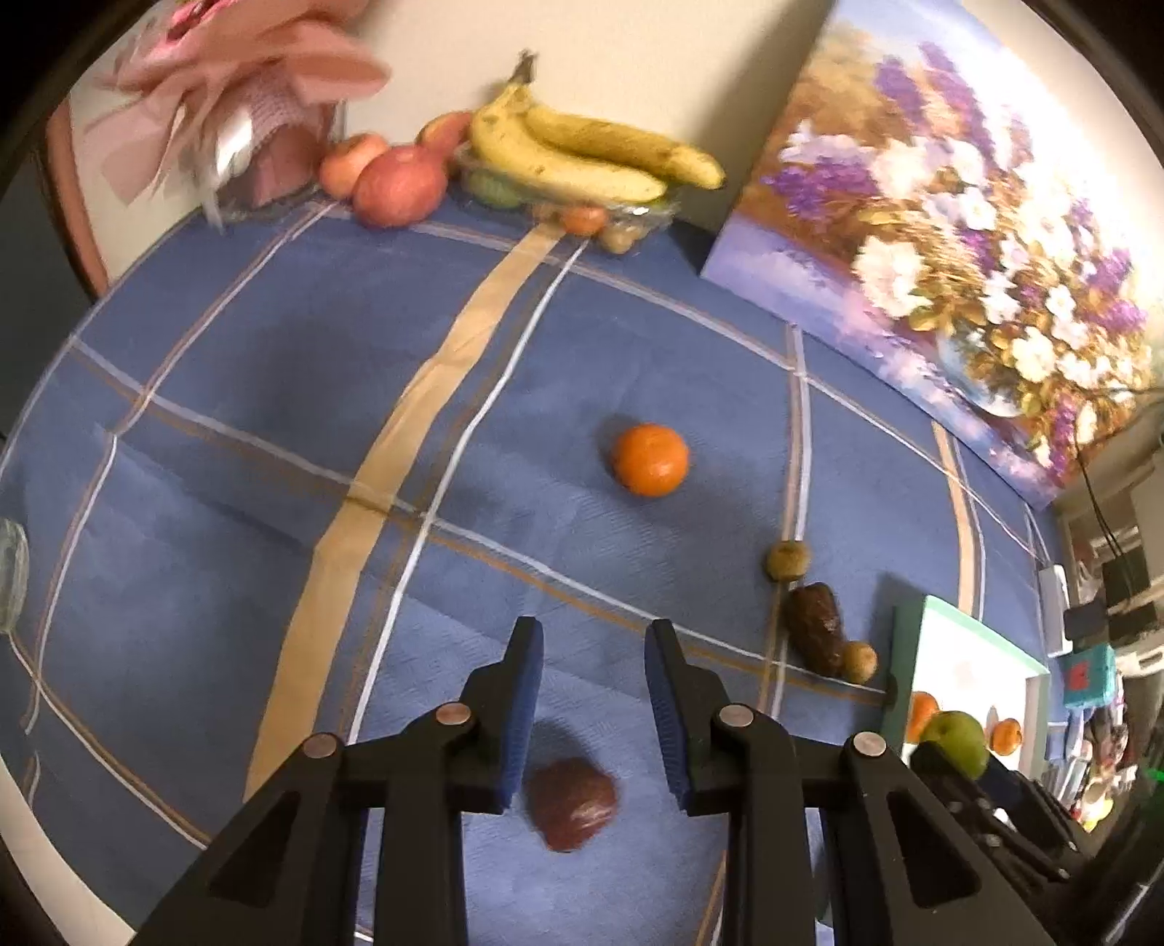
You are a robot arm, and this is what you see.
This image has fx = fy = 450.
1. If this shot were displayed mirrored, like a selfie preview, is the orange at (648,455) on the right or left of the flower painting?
right
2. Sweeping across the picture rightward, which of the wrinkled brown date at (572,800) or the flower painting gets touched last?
the flower painting
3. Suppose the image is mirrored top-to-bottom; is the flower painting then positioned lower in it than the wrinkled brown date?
yes
